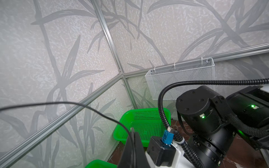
Order the spot at (156, 161) and the spot at (72, 141) by distance to the camera: which is closest? -> the spot at (156, 161)
How far is it from the spot at (197, 99) over to the spot at (111, 64)? Give it in meters. -> about 0.67 m
delta depth the spot at (85, 110) vs the spot at (218, 149)? Give it in meters. -> about 0.39 m
Tell me the distance between the spot at (85, 110) and the spot at (23, 87). Give it in meters. -> about 0.27 m
Which of the two, the spot at (111, 64) or the spot at (197, 99), is further from the camera? -> the spot at (111, 64)
